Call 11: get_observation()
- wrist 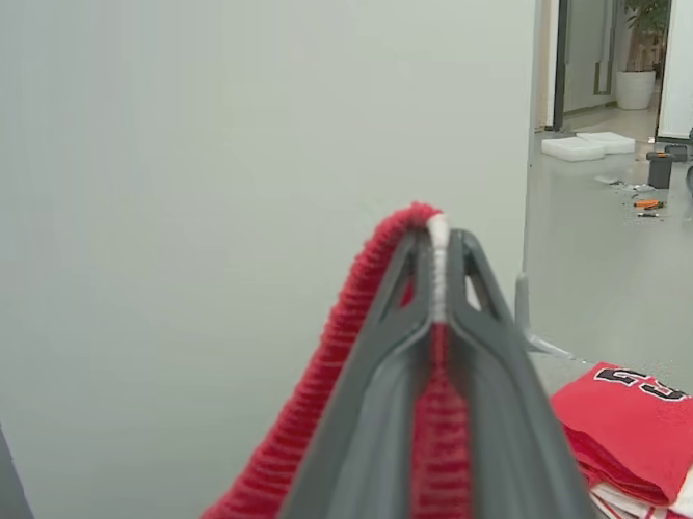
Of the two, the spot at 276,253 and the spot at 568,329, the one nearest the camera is the spot at 276,253.
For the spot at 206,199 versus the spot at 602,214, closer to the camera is the spot at 206,199.
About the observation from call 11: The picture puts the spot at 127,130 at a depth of 0.55 m.
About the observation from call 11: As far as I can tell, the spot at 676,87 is 2.95 m from the camera.
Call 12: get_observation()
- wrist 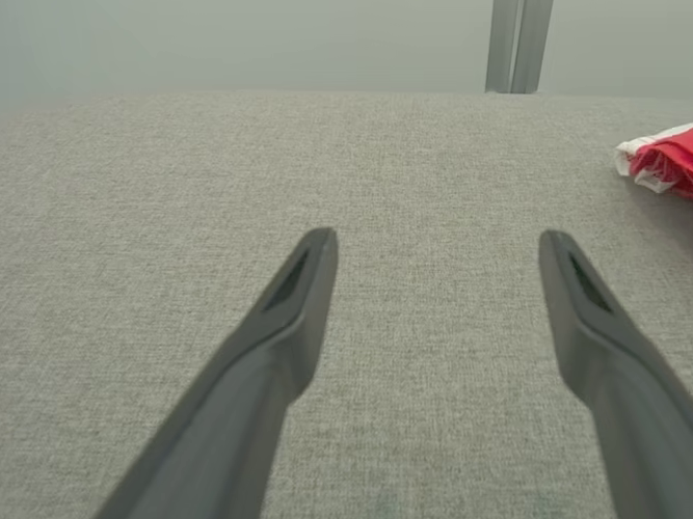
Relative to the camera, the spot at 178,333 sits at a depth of 0.22 m.
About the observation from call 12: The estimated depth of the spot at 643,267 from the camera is 0.22 m.
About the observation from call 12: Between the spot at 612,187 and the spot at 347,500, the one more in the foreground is the spot at 347,500.
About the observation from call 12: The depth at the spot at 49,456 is 0.19 m.
